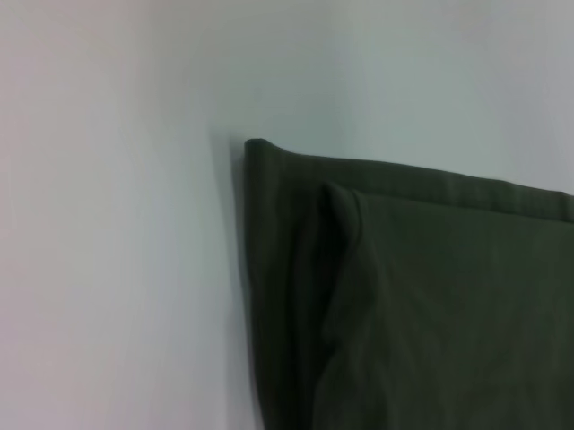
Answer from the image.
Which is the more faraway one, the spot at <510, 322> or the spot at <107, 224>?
The spot at <510, 322>.
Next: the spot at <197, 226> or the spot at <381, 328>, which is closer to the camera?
The spot at <197, 226>.
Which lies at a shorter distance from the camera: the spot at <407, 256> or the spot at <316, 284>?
The spot at <316, 284>.
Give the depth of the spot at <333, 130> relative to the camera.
Approx. 277 mm.
